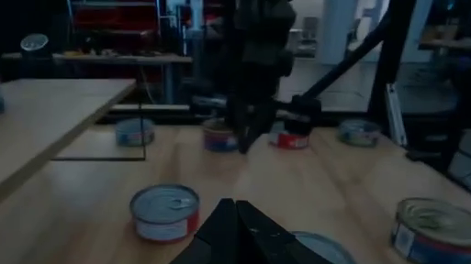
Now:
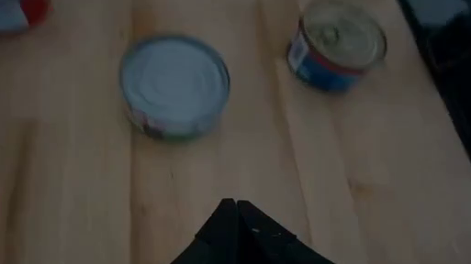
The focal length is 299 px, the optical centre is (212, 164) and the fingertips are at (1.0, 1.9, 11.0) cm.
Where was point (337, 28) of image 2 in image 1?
[433, 217]
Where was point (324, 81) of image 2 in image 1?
[442, 262]
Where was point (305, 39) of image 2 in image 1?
[407, 228]
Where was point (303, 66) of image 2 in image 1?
[414, 251]
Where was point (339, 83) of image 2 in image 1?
[459, 263]
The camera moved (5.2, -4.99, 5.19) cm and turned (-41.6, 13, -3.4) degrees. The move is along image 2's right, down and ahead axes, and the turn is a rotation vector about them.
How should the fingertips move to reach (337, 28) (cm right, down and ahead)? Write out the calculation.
Same point in image 1: (433, 217)
Lens distortion: small
With the camera's turn undone = (433, 217) rotated by (41.6, -13, 3.4) degrees = (364, 1)
Shift in x = 364 - 337 = 27 px
Pixels from centre = 364 - 212 = 152 px
Depth = (focal length * move right - pixels from centre * move ahead) / shift = (299 * 5.2 - 152 * 5.19) / 27 = (1554.8 - 788.88) / 27 = 765.92 / 27 = 28.4 cm
Right of the camera: about 12.0 cm
Down from the camera: about -13.1 cm
From the fingertips = (right, down, depth) - fingertips = (12.0, -13.1, 28.4) - (1.0, 1.9, 11.0) = (11.0, -15.0, 17.4) cm
Would the fingertips close on that exact spot? no
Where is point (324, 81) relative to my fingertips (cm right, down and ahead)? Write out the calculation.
Same point in image 1: (442, 262)
Lens distortion: small, but the point shifts too little to triangulate reliably
Depth by eye: about 28.3 cm
Right of the camera: about 10.7 cm
Down from the camera: about -8.0 cm
From the fingertips = (right, down, depth) - fingertips = (10.7, -8.0, 28.3) - (1.0, 1.9, 11.0) = (9.7, -9.9, 17.3) cm
Would the fingertips close on that exact spot? no
